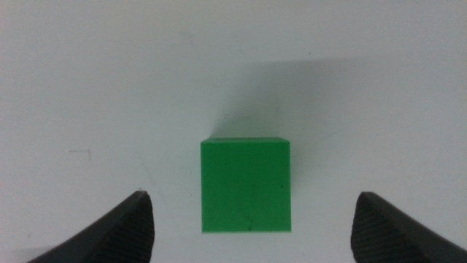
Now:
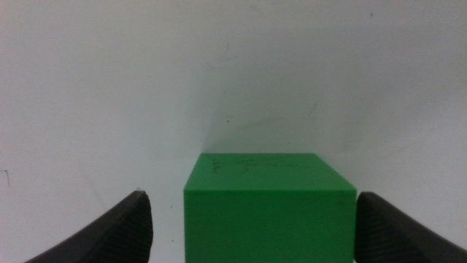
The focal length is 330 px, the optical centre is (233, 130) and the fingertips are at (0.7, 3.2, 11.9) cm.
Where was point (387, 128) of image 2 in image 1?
[324, 120]
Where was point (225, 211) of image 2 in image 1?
[222, 157]
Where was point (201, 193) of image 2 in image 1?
[209, 144]
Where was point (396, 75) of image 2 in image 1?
[327, 89]
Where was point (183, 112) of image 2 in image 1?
[198, 112]
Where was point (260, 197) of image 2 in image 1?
[241, 149]
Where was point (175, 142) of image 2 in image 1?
[193, 131]
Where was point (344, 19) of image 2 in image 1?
[293, 56]
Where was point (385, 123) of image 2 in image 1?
[322, 117]
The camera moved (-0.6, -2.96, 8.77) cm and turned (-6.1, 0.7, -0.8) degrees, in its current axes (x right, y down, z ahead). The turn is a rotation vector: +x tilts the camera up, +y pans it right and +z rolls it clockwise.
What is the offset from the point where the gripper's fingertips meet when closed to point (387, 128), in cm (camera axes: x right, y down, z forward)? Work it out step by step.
Same point in image 1: (324, 120)
Lens distortion: small
Without the rotation = (324, 120) rotated by (6.1, -0.7, 0.8) degrees = (321, 86)
Parallax in x = 321 - 387 = -66 px
Pixels from centre = 321 - 233 = 88 px
Depth = (focal length * move right - pixels from centre * move ahead) / parallax = (330 * (-0.6) - 88 * 8.77) / (-66) = (-198 - 771.76) / (-66) = -969.76 / (-66) = 14.7 cm
Right of the camera = (x - centre x) * depth / focal length = (387 - 233) * 14.7 / 330 = 6.9 cm
Down from the camera = (y - centre y) * depth / focal length = (128 - 130) * 14.7 / 330 = -0.1 cm
Offset = (right, down, depth) - fingertips = (6.9, -0.1, 14.7) - (0.7, 3.2, 11.9) = (6.2, -3.3, 2.8) cm
Would the fingertips close on that exact spot? no
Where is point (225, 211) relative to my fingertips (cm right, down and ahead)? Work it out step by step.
Same point in image 1: (222, 157)
Lens distortion: small
Without the rotation = (222, 157) rotated by (6.1, -0.7, 0.8) degrees = (218, 122)
Parallax in y = 122 - 211 = -89 px
Pixels from centre = 122 - 130 = -8 px
Depth = (focal length * move down - pixels from centre * move ahead) / parallax = (330 * (-2.96) - (-8) * 8.77) / (-89) = (-976.8 - (-70.16)) / (-89) = -906.64 / (-89) = 10.2 cm
Right of the camera = (x - centre x) * depth / focal length = (225 - 233) * 10.2 / 330 = -0.2 cm
Down from the camera = (y - centre y) * depth / focal length = (211 - 130) * 10.2 / 330 = 2.5 cm
Offset = (right, down, depth) - fingertips = (-0.2, 2.5, 10.2) - (0.7, 3.2, 11.9) = (-0.9, -0.7, -1.7) cm
Would the fingertips close on that exact spot? maybe
